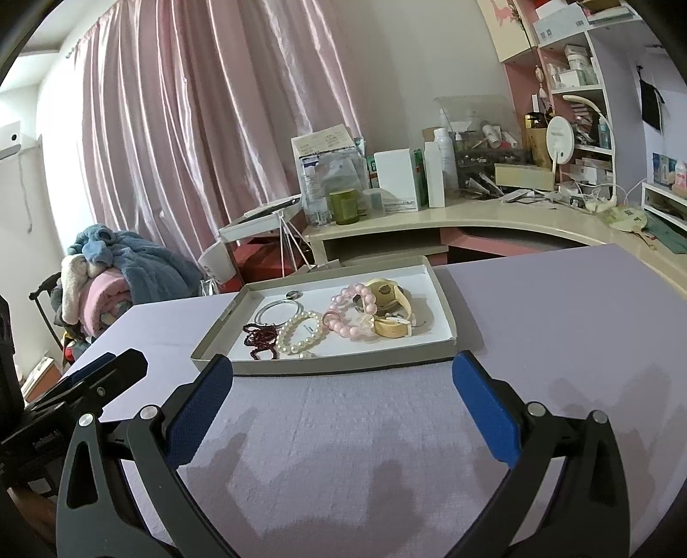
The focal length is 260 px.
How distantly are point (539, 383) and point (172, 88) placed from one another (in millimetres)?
1468

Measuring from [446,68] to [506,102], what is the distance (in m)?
0.29

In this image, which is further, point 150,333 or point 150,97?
point 150,97

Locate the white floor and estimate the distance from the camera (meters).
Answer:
(338, 346), 0.286 meters

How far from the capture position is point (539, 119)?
25.78 inches

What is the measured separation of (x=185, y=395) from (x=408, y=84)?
116.3 centimetres

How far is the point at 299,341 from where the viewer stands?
30.8 centimetres

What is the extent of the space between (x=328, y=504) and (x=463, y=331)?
21.3 cm

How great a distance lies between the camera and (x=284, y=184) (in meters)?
1.00

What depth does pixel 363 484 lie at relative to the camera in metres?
0.14

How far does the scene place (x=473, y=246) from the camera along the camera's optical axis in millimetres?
644

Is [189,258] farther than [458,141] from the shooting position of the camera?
Yes

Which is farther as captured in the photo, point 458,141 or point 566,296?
point 458,141

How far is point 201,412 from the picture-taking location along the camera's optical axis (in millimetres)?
75

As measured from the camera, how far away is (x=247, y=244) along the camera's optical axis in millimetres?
918

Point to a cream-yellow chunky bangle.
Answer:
(389, 303)

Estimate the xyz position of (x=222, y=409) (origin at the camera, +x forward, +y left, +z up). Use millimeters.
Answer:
(229, 124, -134)

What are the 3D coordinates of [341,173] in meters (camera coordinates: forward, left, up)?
(0.742, 0.006, 0.312)

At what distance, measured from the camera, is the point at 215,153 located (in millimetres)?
933
